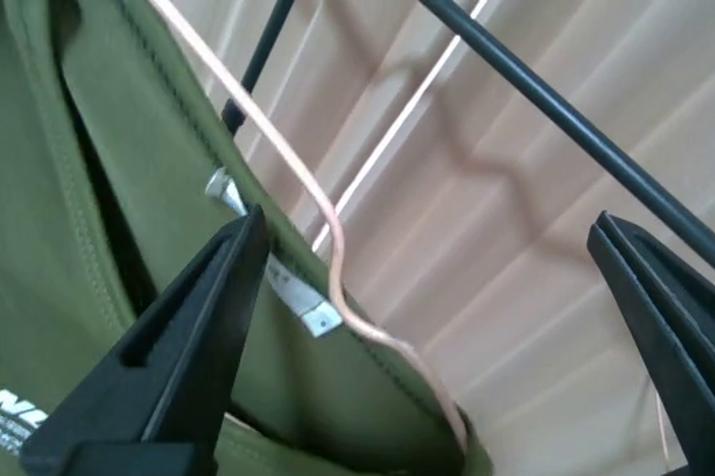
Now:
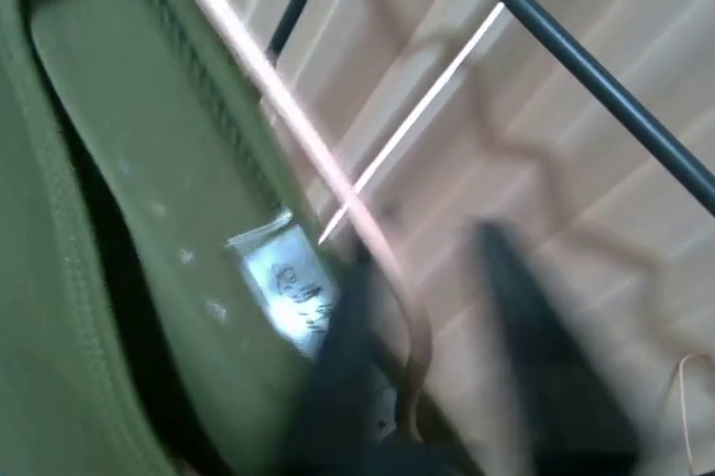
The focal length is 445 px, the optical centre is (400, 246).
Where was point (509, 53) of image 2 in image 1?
[469, 78]
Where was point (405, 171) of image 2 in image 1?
[382, 191]
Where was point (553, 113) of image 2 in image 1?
[516, 131]
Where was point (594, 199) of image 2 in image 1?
[560, 210]
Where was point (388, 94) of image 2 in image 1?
[361, 119]
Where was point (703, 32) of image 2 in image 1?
[645, 52]
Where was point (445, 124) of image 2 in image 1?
[417, 145]
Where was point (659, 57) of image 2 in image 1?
[609, 76]
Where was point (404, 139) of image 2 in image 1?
[379, 161]
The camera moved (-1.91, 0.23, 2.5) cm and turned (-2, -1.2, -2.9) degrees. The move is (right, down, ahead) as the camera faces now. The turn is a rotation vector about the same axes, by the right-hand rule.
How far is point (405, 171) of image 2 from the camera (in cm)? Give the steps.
Same point in image 1: (382, 191)
Lens distortion: small
Without the rotation = (382, 191) rotated by (2, 1.2, 2.9) degrees = (394, 175)
Disparity in x = 394 - 405 = -11 px
Pixels from centre = 394 - 400 = -6 px
Depth = (focal length × move right - pixels from centre × move ahead) / disparity = (445 × (-1.91) - (-6) × 2.5) / (-11) = (-849.95 - (-15)) / (-11) = -834.95 / (-11) = 75.9 cm
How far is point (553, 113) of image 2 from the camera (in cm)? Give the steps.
Same point in image 1: (516, 131)
Lens distortion: small
Without the rotation = (516, 131) rotated by (2, 1.2, 2.9) degrees = (533, 120)
Disparity in x = 533 - 553 = -20 px
Pixels from centre = 533 - 400 = 133 px
Depth = (focal length × move right - pixels from centre × move ahead) / disparity = (445 × (-1.91) - 133 × 2.5) / (-20) = (-849.95 - 332.5) / (-20) = -1182.45 / (-20) = 59.1 cm
